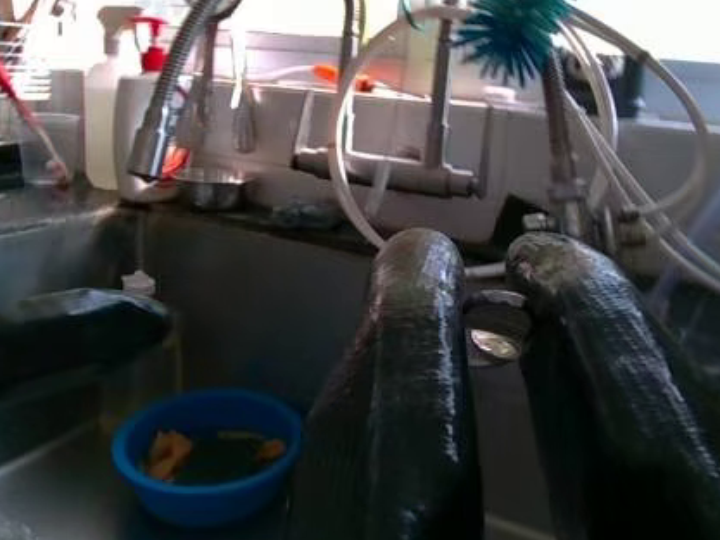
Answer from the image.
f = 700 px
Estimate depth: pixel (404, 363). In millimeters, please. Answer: ~66 mm.
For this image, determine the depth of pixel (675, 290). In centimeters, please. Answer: ~49.2 cm.
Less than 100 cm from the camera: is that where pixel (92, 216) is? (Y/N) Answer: Y.
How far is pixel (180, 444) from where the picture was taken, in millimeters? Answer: ~643 mm.
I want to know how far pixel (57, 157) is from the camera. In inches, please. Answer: ~30.9 in.
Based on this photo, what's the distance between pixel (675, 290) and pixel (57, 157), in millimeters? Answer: ~666 mm.
